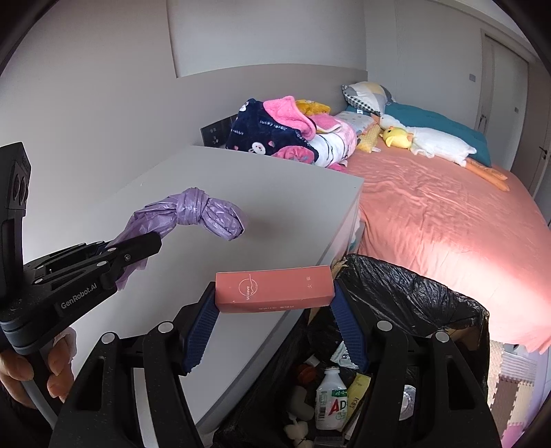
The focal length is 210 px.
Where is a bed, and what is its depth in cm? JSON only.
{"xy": [448, 214], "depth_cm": 67.0}
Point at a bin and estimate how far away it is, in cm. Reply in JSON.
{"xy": [413, 293], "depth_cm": 29.7}
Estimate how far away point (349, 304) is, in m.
0.09
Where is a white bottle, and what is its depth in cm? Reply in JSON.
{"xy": [329, 396], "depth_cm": 31.1}
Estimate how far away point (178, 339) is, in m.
0.07
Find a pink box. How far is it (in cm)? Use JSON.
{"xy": [274, 288], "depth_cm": 10.8}
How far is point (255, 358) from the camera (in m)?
0.17
